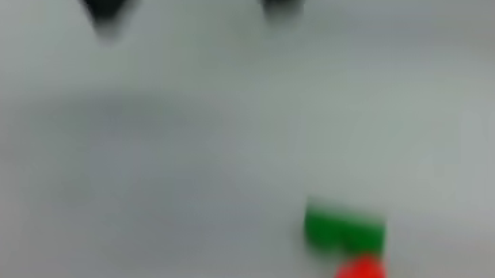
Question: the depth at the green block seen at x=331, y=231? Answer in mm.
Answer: roughly 328 mm

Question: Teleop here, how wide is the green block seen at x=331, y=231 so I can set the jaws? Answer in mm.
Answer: roughly 17 mm

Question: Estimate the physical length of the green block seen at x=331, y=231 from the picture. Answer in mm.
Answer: roughly 31 mm

